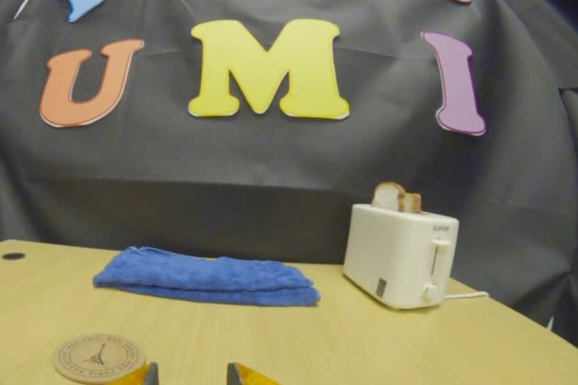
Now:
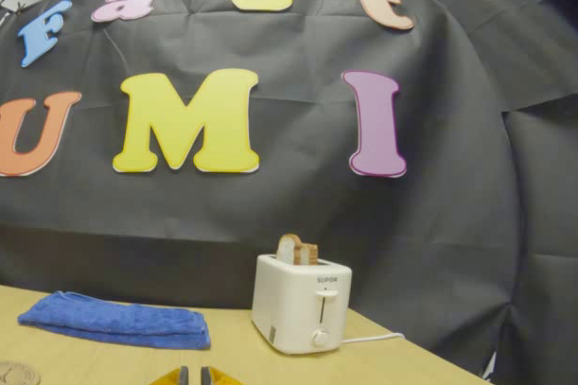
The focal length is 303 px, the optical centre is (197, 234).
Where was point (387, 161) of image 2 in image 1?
[469, 119]
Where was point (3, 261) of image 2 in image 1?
[61, 218]
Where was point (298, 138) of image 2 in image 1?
[385, 89]
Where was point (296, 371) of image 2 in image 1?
[406, 327]
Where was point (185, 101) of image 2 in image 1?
[265, 47]
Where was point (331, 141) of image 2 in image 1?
[418, 94]
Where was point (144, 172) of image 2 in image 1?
[225, 116]
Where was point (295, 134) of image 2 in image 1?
[382, 85]
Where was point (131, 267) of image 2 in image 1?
[215, 219]
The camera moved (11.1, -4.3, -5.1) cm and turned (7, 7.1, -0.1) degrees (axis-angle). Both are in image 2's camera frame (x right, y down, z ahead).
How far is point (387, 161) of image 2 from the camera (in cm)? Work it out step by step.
Match in image 1: (469, 119)
Lens distortion: too large to triangulate
Estimated depth: about 56.3 cm
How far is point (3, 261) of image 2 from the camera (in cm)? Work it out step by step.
Match in image 1: (61, 218)
Lens distortion: too large to triangulate
Estimated depth: about 71.3 cm
